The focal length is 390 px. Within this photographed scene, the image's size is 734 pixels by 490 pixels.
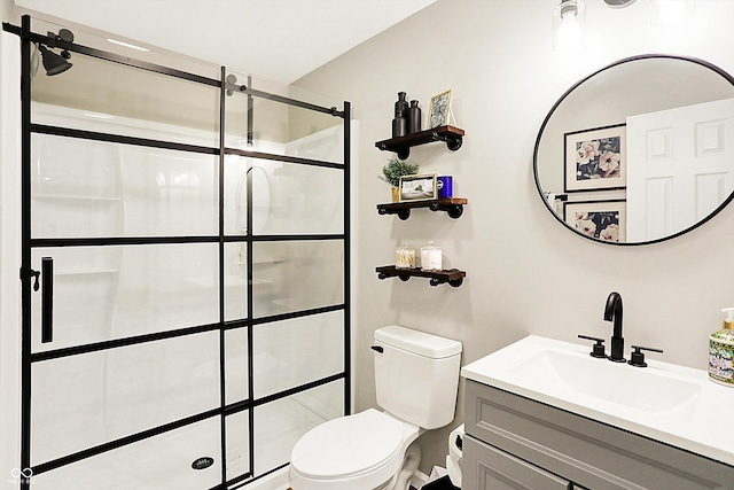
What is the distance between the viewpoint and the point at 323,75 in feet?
8.71

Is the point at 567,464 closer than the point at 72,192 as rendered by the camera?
Yes

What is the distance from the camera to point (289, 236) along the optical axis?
2.20m

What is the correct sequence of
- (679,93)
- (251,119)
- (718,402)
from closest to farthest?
(718,402) < (679,93) < (251,119)

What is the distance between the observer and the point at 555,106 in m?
1.49

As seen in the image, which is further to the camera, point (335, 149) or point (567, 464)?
point (335, 149)

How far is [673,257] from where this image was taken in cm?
125

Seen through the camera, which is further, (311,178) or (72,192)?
(311,178)

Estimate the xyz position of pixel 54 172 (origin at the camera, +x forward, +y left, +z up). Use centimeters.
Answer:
(151, 120, 28)

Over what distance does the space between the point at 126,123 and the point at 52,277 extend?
0.68 metres

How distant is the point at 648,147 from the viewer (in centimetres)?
129

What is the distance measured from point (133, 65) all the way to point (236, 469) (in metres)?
1.96

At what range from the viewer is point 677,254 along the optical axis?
125 cm

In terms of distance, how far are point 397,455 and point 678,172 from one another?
4.74ft

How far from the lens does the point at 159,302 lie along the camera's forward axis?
1784mm

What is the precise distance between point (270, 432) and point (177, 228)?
1198mm

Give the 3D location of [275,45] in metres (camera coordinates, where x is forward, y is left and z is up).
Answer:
(2.38, 0.55, 1.21)

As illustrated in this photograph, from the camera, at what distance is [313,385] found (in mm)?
2328

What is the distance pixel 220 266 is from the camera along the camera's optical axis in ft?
6.36

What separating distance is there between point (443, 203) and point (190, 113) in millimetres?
1237

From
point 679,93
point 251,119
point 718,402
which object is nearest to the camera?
point 718,402

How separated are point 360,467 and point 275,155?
5.07 feet

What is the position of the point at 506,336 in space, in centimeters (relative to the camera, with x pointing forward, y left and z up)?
(168, -60, -39)
